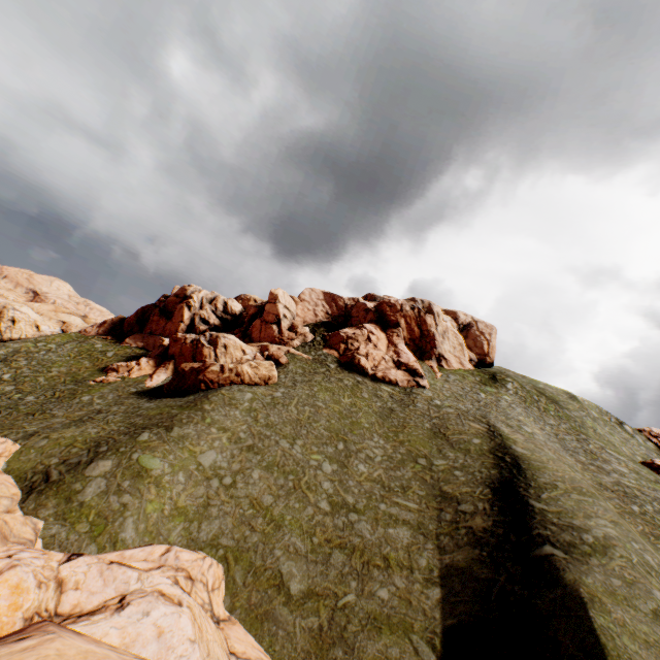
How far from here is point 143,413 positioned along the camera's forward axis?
27.3 meters

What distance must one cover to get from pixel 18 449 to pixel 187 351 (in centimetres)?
2085

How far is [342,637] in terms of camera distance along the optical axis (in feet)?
46.8

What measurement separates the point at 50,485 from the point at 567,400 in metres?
65.4

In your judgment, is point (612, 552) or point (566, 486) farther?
point (566, 486)

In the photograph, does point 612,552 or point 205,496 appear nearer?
point 612,552

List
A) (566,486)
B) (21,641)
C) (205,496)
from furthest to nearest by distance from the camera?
(566,486) → (205,496) → (21,641)

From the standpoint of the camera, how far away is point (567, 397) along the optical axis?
55406mm

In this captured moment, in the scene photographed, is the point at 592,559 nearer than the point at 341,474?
Yes

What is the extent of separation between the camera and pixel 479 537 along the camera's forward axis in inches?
758

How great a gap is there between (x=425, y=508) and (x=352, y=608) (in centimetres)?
909

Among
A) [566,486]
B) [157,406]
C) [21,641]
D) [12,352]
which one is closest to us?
[21,641]

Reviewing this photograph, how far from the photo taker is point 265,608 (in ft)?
50.2

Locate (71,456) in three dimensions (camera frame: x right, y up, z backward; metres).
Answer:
(-16.33, -7.99, -20.86)

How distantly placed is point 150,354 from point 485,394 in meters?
46.5

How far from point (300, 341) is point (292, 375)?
1070 centimetres

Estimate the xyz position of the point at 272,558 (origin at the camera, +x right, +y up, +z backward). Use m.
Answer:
(-3.10, -12.36, -17.86)

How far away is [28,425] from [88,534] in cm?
1439

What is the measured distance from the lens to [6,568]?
9508mm

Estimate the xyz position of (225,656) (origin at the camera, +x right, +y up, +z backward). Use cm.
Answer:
(-362, -1130, -1142)

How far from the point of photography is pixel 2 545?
12297 mm

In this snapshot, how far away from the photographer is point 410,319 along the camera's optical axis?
174 feet

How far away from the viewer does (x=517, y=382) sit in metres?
52.5
